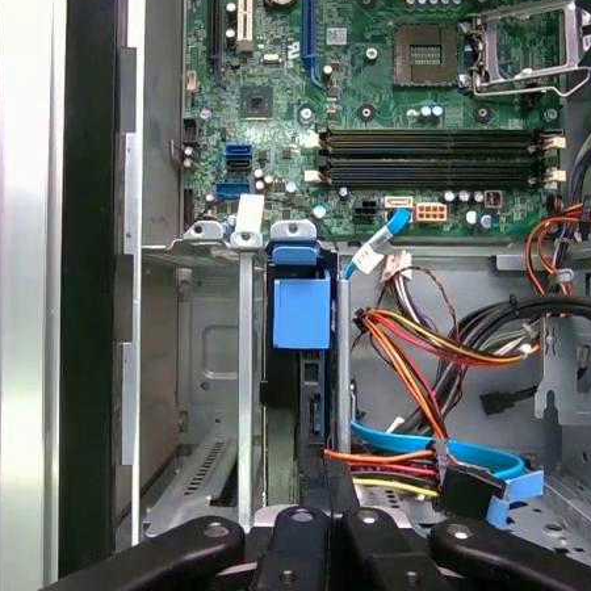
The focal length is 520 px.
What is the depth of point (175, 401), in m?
0.341
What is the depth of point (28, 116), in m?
0.364
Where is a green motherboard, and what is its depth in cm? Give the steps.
Location: (381, 88)
Edges: (184, 100), (558, 100)
Size in the image = 558 - 184 = 374 px
Physical size ~ 24.3 cm
Depth = focal length * physical size / size in the image = 520 * 24.3 / 374 = 33.8 cm
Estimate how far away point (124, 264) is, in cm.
18.8
